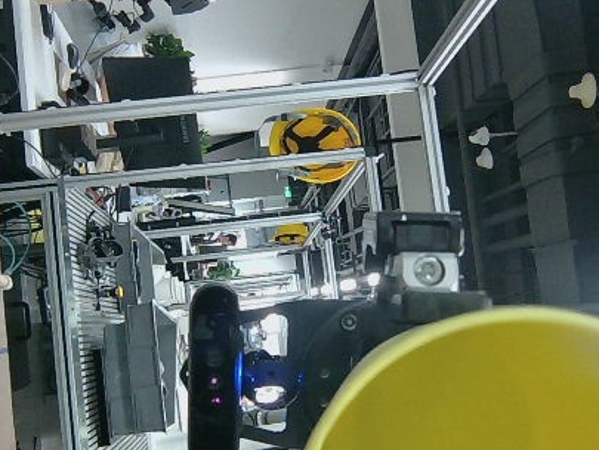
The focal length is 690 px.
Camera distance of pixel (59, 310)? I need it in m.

Its depth is about 1.896 m.

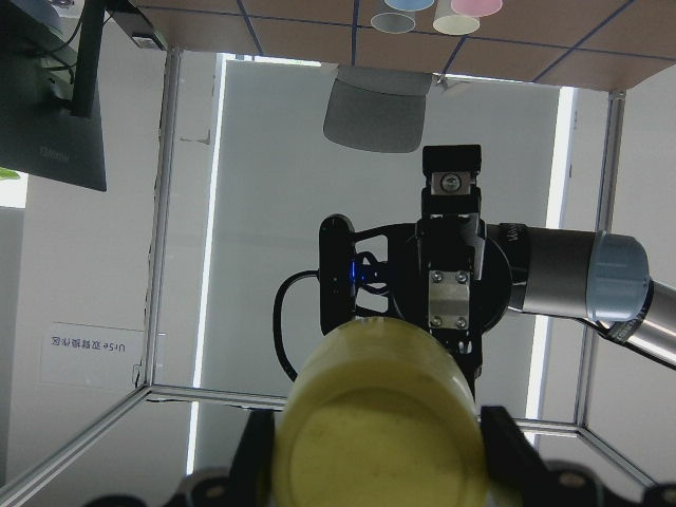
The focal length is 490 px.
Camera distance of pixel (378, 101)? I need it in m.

Its depth is about 2.064 m.

